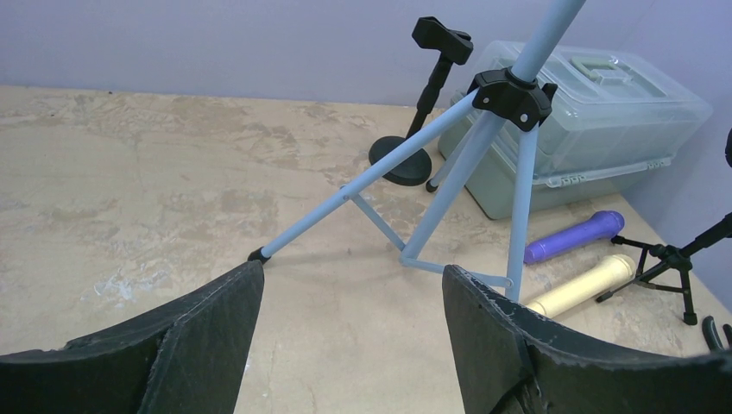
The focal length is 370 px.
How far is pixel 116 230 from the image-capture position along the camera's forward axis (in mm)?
417

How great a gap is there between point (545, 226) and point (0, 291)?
2.327 ft

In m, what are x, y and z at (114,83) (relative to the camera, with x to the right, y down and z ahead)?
(-0.388, -0.190, 0.557)

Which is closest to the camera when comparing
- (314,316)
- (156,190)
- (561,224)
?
(314,316)

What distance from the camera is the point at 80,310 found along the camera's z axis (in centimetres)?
35.4

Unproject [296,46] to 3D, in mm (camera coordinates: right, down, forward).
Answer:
(-121, -266, 608)

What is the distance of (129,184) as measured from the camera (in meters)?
0.462

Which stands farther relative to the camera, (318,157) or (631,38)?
(631,38)

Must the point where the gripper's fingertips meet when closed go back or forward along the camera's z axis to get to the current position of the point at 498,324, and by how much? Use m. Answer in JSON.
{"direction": "back", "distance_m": 0.063}

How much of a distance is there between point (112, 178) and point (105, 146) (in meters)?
0.061

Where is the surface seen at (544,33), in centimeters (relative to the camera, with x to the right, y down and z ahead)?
(11.9, -12.0, 25.2)

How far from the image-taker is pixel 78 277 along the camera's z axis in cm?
37.3

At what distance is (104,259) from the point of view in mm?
392

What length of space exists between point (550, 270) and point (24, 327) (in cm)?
63.5

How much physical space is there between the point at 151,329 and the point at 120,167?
0.485 meters

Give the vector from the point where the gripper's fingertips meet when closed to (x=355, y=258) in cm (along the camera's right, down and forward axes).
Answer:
(-1.3, 4.0, 33.6)

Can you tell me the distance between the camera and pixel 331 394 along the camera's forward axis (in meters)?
0.369

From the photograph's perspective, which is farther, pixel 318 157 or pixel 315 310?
pixel 318 157

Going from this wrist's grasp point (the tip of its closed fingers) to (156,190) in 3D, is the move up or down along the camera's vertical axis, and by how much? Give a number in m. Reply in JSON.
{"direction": "up", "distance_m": 0.048}

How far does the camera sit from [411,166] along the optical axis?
2.019ft

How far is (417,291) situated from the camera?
47.9 cm

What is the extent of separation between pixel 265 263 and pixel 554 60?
513 mm

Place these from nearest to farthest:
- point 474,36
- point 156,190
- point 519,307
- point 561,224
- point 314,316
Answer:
point 519,307 < point 314,316 < point 156,190 < point 561,224 < point 474,36

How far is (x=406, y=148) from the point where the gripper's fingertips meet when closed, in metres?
0.196

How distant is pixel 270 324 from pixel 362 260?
0.142 metres

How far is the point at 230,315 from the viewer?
11.1 centimetres

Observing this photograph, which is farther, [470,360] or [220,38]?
[220,38]
